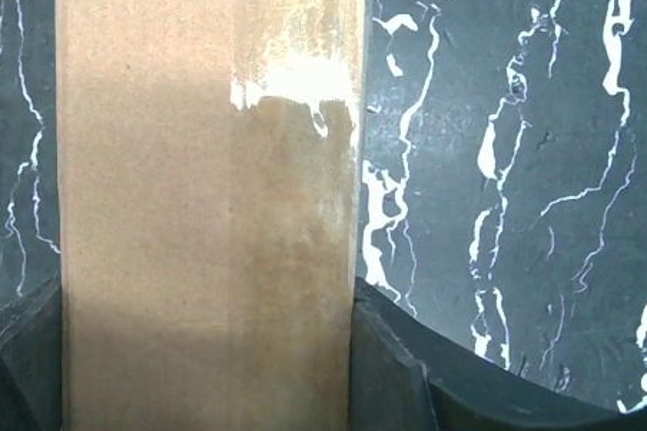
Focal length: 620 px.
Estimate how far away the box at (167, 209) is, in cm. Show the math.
Actual size ~ 5.7 cm
Edges: (60, 209), (355, 209)
Apparent size = 355 - 60 = 295 px
Depth = focal length * actual size / apparent size = 620 * 5.7 / 295 = 12.0 cm
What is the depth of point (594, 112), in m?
0.307
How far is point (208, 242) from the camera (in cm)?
11.9
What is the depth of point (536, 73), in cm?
30.4
